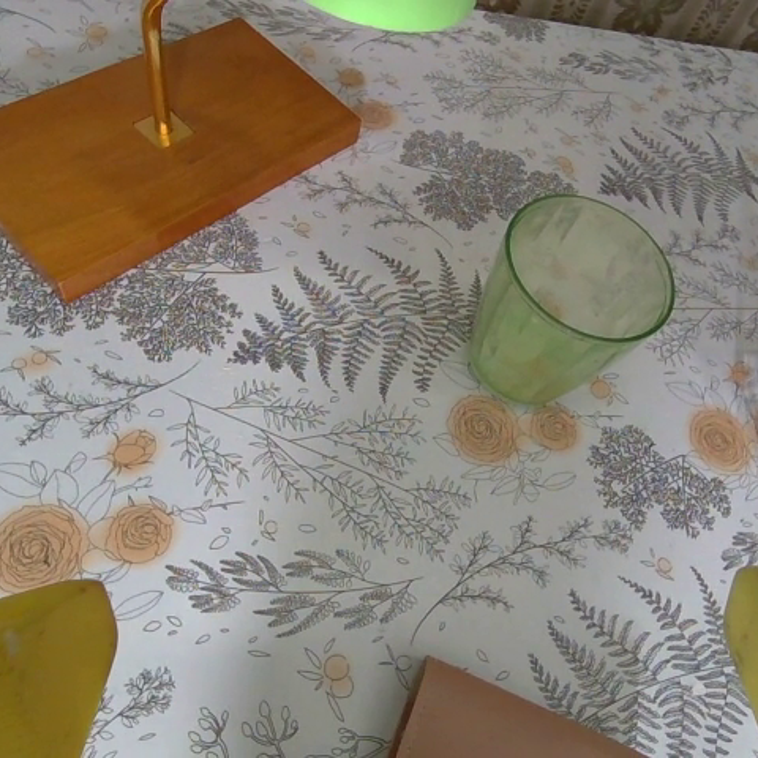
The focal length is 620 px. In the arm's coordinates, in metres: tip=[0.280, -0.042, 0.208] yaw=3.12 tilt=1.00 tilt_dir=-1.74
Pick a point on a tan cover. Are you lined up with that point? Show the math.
Tan cover: pixel (458, 717)
Spot straight below the gripper: (314, 692)
Gap right in the picture ≈ 0.057 m
Gap up in the picture ≈ -0.011 m
Picture right, in the arm's axes = (cos(yaw), sin(yaw)) = (cos(3.12), sin(3.12)) = (-1.000, 0.022)
Picture up, in the arm's axes = (-sin(yaw), cos(yaw)) = (-0.022, -1.000)
Move = gap right × picture right + gap up × picture up = 0.057 × (-1.000, 0.022) + (-0.011) × (-0.022, -1.000) = (-0.057, 0.012) m
Target = tip + move = (0.280, -0.042) + (-0.057, 0.012) = (0.223, -0.030) m
Length of the move = √((-0.057)² + 0.012²) = 0.058 m
Lined up (within 0.02 m)? 0.058 ≥ 0.02, so no
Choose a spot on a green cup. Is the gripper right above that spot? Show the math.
Green cup: pixel (581, 285)
Spot straight below the gripper: (314, 692)
Gap right in the picture ≈ 0.125 m
Gap up in the picture ≈ 0.192 m
Picture right, in the arm's axes = (cos(yaw), sin(yaw)) = (cos(3.12), sin(3.12)) = (-1.000, 0.022)
Picture up, in the arm's axes = (-sin(yaw), cos(yaw)) = (-0.022, -1.000)
Move = gap right × picture right + gap up × picture up = 0.125 × (-1.000, 0.022) + 0.192 × (-0.022, -1.000) = (-0.129, -0.189) m
Target = tip + move = (0.280, -0.042) + (-0.129, -0.189) = (0.151, -0.231) m
Length of the move = √((-0.129)² + (-0.189)²) = 0.229 m
Lined up (within 0.02 m)? 0.229 ≥ 0.02, so no
